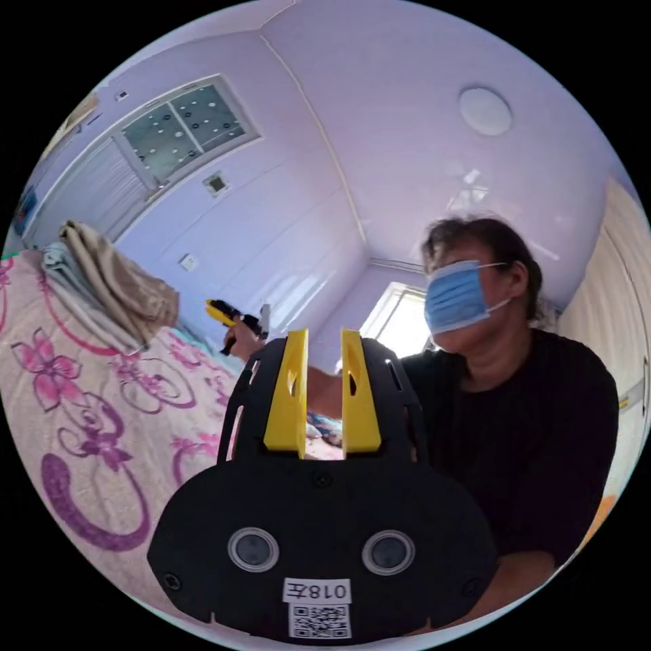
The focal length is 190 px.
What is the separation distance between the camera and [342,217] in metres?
2.28

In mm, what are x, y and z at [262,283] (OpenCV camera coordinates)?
(-669, -486, 1844)

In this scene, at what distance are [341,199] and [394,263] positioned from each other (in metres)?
1.30

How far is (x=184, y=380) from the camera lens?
527 millimetres

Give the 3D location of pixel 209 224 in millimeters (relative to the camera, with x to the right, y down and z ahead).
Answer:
(-982, -894, 1261)

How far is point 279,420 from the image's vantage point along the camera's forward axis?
2.74 inches

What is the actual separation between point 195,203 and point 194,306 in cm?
87.8

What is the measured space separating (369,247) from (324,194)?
1.19 m

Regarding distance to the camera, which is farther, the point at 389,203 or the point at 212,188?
the point at 389,203

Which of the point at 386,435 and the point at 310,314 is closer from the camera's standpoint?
the point at 386,435

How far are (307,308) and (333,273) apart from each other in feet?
2.02

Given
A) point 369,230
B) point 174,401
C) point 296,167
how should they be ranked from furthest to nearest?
point 369,230, point 296,167, point 174,401

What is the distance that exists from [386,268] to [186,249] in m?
2.78

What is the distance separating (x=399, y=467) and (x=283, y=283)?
6.998 ft

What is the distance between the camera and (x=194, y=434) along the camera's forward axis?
0.34m

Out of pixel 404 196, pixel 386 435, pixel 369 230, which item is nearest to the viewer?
pixel 386 435

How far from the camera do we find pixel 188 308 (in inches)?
54.46

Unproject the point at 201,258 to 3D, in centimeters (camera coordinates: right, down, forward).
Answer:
(-106.3, -61.6, 132.3)

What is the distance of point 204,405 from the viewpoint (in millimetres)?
511

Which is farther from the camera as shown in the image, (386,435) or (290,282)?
(290,282)

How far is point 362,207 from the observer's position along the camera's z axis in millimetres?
2285

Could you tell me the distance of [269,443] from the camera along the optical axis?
0.06 m

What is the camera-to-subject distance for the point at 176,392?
43.1cm
